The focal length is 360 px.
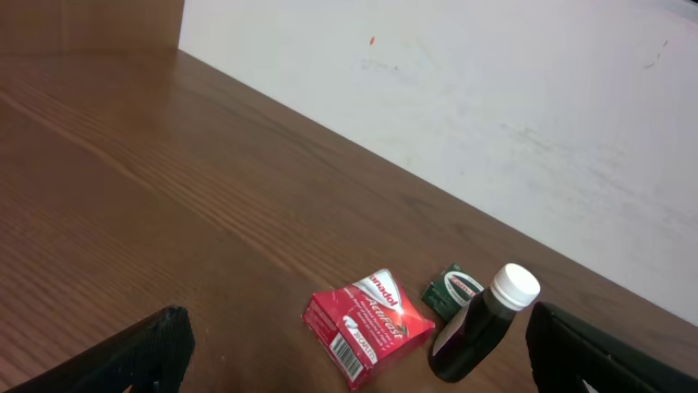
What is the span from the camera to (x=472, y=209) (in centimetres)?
61.0

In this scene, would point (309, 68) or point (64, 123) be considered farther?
point (309, 68)

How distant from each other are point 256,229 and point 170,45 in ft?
1.753

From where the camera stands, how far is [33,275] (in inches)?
9.48

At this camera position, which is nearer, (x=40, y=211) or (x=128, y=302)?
(x=128, y=302)

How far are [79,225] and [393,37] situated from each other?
18.91 inches

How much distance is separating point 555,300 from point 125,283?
0.493 meters

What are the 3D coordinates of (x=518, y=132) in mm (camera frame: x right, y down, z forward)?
(257, -101, 543)

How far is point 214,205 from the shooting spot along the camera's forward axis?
1.211ft

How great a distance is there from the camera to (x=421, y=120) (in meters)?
0.590

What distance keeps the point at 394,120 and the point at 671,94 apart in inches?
14.80

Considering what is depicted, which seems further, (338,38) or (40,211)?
(338,38)

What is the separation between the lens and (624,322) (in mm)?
492

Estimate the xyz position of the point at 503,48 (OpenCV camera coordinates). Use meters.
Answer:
(0.218, -0.215, 0.507)

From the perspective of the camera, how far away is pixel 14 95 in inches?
15.51

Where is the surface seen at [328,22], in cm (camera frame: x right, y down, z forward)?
(-3.8, -29.0, 58.3)

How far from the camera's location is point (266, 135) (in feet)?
1.789

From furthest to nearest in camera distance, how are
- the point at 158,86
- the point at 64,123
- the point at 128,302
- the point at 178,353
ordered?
the point at 158,86, the point at 64,123, the point at 128,302, the point at 178,353

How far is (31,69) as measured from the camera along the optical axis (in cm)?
45.0

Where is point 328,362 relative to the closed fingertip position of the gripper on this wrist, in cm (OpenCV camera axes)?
(-1.7, 9.3, 17.7)

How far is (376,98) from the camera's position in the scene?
60.4cm

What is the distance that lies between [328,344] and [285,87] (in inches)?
20.10

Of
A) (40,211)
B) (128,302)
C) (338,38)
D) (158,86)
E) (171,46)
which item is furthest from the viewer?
(171,46)

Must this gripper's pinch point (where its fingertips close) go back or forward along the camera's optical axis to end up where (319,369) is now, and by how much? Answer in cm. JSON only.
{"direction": "forward", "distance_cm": 16.9}

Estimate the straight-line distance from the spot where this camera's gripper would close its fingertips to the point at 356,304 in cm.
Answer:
19.2

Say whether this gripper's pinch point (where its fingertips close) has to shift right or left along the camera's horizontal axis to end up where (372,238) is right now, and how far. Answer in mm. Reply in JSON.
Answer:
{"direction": "right", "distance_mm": 26}

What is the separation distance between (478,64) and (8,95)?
0.593m
